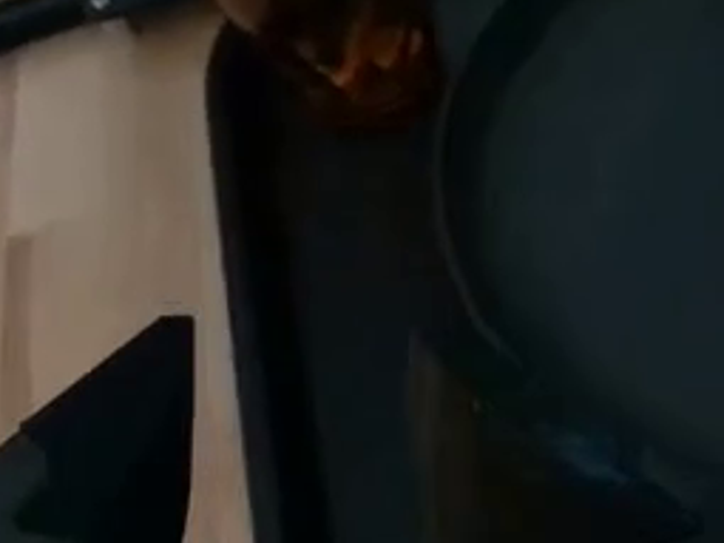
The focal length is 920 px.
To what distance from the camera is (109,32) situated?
441mm

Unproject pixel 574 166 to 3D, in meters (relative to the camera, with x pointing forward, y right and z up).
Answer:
(0.333, 0.073, 0.037)

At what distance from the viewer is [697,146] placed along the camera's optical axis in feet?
1.07

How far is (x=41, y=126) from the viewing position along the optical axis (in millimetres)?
424

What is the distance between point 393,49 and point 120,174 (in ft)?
0.45

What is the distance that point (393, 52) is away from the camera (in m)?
0.34

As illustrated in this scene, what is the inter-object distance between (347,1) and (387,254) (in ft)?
0.30

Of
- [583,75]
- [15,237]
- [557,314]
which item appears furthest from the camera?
[15,237]

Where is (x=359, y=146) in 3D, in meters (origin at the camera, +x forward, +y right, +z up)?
(0.365, -0.002, 0.050)

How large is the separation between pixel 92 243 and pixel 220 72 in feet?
0.30

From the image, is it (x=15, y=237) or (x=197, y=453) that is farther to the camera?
(x=15, y=237)

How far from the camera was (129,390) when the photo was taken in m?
0.08

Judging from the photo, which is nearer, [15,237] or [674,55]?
[674,55]

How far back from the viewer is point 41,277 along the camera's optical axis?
0.38 m

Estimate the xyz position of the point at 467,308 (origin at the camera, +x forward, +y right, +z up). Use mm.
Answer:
(303, 32, -11)

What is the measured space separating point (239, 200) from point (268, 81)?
6.5cm

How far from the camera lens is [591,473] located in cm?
7.3

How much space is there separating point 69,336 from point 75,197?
0.225 feet

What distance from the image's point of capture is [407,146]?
1.178ft

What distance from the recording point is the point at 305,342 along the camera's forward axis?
1.090ft

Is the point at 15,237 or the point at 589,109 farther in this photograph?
the point at 15,237

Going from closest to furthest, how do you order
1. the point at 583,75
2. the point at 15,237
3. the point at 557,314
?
the point at 557,314, the point at 583,75, the point at 15,237

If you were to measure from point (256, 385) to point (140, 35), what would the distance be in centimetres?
20.7
